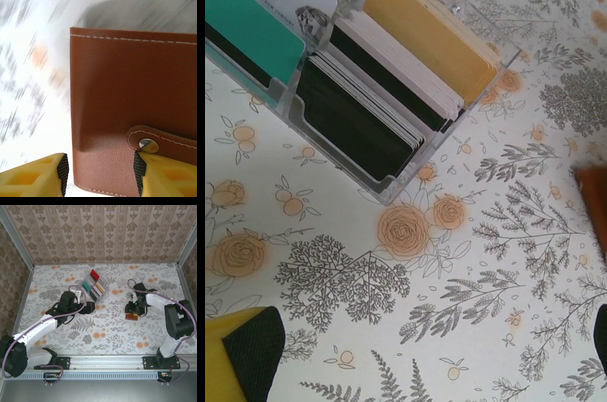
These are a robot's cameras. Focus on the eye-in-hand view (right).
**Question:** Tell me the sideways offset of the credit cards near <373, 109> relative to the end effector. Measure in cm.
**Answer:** 4.0 to the left

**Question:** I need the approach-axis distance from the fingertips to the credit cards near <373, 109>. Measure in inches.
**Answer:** 5.4

